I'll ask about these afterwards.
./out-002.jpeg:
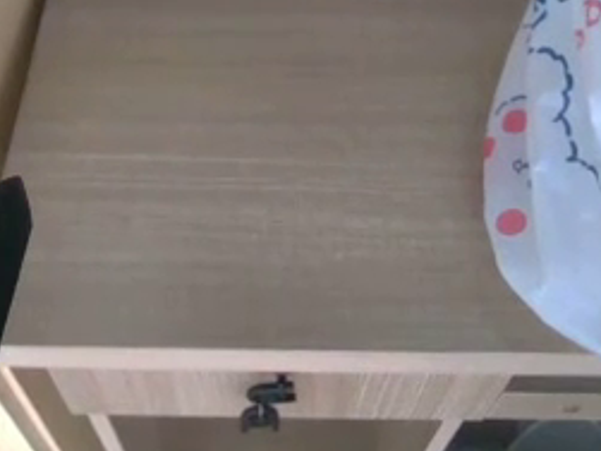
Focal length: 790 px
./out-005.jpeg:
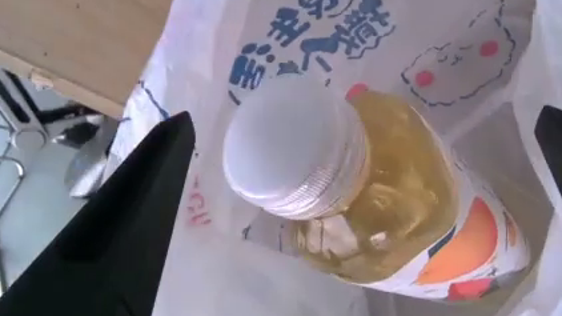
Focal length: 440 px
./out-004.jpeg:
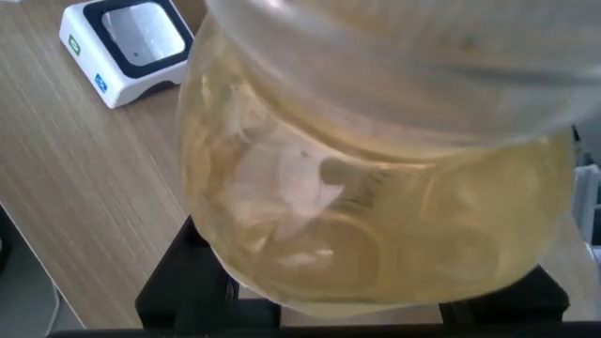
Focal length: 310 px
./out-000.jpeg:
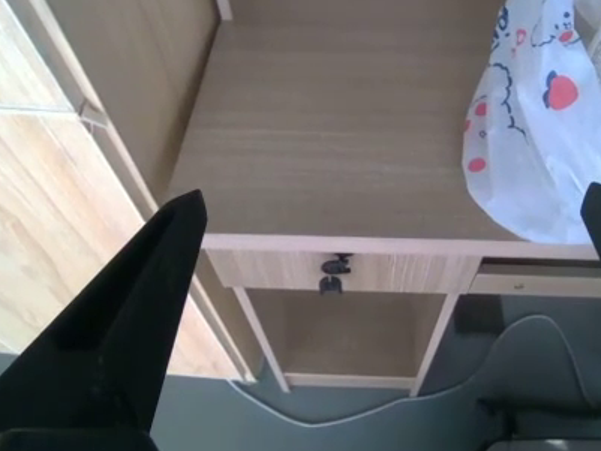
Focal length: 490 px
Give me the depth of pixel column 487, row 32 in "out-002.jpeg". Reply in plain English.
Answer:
Estimated at 58.4 cm.
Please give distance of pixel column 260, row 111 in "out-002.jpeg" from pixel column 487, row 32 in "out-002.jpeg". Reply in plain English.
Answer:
It comes to 18.1 cm.
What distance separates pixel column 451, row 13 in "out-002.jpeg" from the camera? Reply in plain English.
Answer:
It's about 59.4 cm away.
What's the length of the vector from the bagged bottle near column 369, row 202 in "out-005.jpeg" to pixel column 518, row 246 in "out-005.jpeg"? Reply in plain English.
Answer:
Estimated: 11.7 cm.
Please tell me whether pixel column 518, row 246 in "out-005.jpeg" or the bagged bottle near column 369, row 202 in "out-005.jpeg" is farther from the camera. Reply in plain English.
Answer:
That's pixel column 518, row 246 in "out-005.jpeg".
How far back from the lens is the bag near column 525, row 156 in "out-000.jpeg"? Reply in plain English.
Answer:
41.9 cm from the camera.
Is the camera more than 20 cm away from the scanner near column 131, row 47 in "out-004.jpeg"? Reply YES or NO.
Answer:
YES
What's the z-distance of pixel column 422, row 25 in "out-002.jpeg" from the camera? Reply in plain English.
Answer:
I'd estimate 58.5 cm.
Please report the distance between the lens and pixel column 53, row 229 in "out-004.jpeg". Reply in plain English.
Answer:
That's 28.5 cm.
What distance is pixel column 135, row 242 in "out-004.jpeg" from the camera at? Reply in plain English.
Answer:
Depth: 32.4 cm.
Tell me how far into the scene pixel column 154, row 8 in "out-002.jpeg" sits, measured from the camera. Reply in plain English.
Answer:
I'd say 57.6 cm.
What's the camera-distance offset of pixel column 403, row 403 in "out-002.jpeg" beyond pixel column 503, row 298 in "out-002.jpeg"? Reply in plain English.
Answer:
Roughly 8.3 cm.
